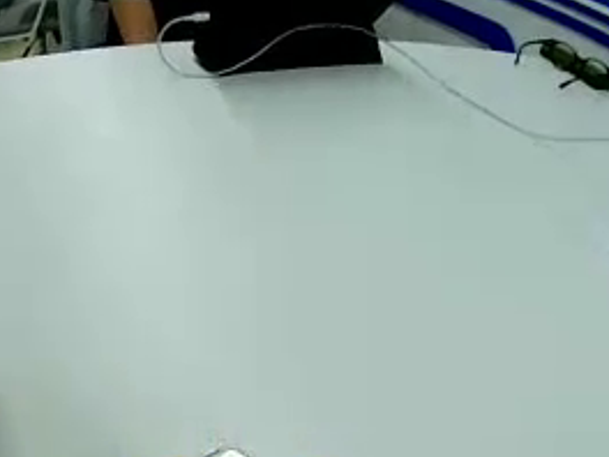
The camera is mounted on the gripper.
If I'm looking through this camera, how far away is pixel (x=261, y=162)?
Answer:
341 millimetres
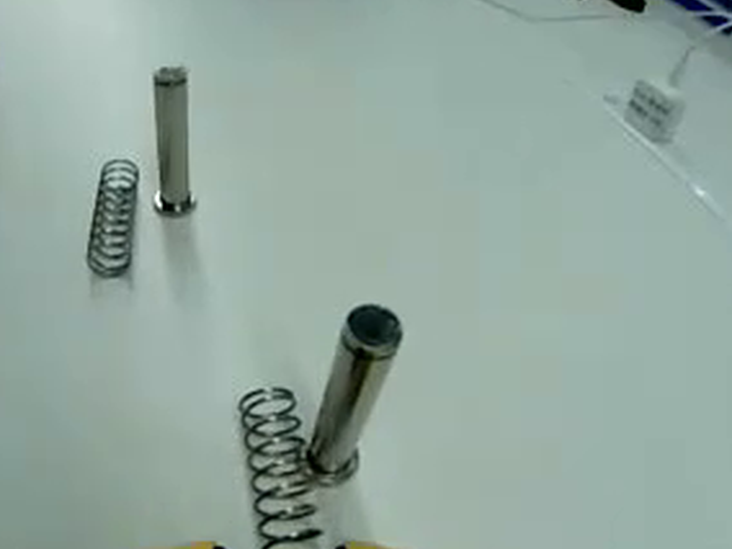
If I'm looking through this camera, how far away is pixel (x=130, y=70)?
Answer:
279 millimetres
